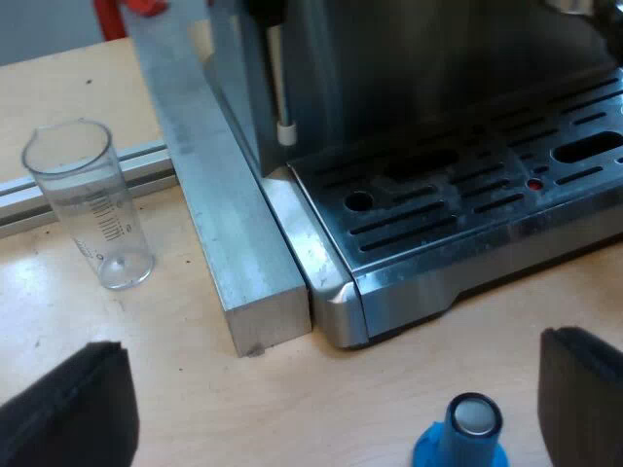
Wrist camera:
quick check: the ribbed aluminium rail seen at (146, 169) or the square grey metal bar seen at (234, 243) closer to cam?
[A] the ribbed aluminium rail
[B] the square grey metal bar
B

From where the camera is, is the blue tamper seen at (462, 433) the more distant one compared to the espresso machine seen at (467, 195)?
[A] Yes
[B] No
B

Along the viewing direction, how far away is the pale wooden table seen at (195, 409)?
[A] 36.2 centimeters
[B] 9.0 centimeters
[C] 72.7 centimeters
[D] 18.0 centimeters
A

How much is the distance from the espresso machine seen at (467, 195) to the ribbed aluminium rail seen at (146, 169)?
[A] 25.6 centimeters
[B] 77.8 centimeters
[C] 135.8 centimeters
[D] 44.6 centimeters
A

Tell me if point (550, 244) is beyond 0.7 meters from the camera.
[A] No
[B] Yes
A

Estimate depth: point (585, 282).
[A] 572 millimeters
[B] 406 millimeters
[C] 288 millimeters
B

